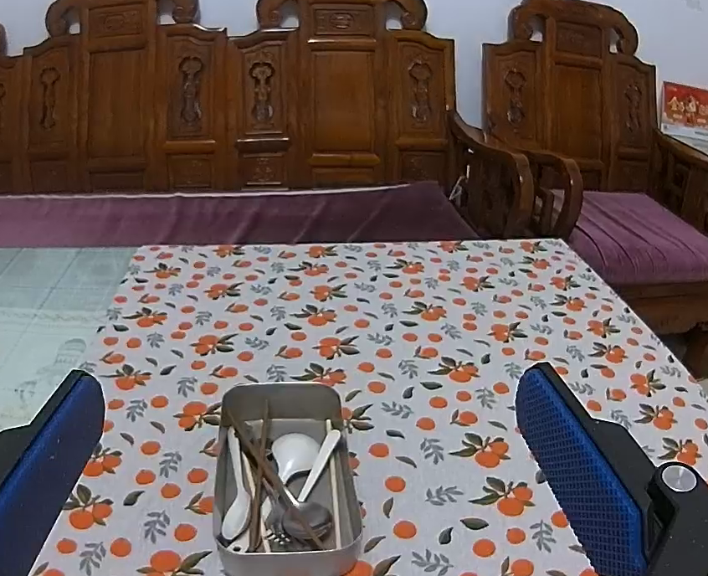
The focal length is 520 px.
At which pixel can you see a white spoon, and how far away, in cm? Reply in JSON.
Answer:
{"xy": [292, 450], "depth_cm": 50.4}

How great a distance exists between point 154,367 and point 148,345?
54 mm

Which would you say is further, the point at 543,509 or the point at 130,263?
the point at 130,263

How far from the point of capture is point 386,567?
413 mm

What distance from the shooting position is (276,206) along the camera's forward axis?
1394 millimetres

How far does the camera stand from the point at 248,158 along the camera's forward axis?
58.93 inches

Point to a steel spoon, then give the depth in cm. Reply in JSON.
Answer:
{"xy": [309, 512], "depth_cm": 44.1}

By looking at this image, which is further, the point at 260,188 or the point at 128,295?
the point at 260,188

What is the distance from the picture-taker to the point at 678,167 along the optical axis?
1.49 metres

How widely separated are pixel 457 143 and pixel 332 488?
1216mm

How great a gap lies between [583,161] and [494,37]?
0.52 m

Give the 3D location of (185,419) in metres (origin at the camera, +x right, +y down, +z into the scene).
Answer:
(-0.189, 0.154, 0.554)

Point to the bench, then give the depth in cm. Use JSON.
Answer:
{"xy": [201, 218], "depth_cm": 131.8}

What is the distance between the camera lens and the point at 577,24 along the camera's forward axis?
146.5cm

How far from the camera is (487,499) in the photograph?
48.0 cm

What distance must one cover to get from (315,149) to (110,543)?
1302 mm

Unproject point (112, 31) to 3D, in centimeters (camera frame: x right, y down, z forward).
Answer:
(-74.8, -78.8, 133.0)

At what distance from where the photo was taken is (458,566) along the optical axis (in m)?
0.41

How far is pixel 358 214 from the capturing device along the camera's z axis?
1.37 metres

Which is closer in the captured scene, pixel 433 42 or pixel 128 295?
pixel 128 295

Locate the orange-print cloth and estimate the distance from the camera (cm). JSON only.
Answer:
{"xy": [397, 328], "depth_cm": 73.5}
